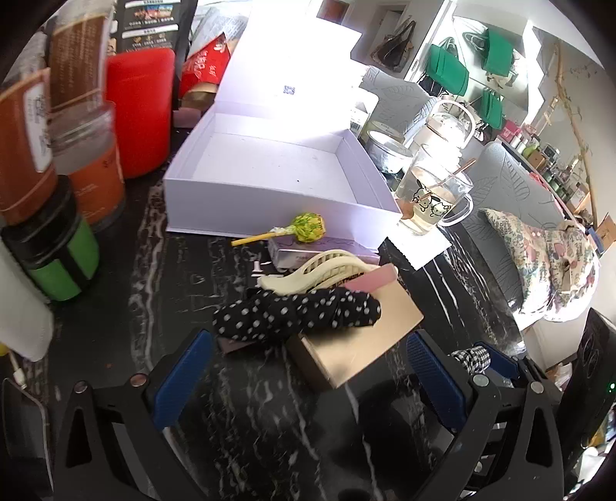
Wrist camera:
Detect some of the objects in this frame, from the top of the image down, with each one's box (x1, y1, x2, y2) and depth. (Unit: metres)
- open white box: [164, 10, 401, 249], 0.337 m
- glass mug: [395, 144, 473, 235], 0.240 m
- yellow lollipop: [231, 213, 325, 246], 0.185 m
- small purple box: [268, 235, 380, 272], 0.173 m
- brown cardboard box: [286, 281, 424, 391], 0.130 m
- black polka dot scrunchie: [213, 287, 381, 341], 0.128 m

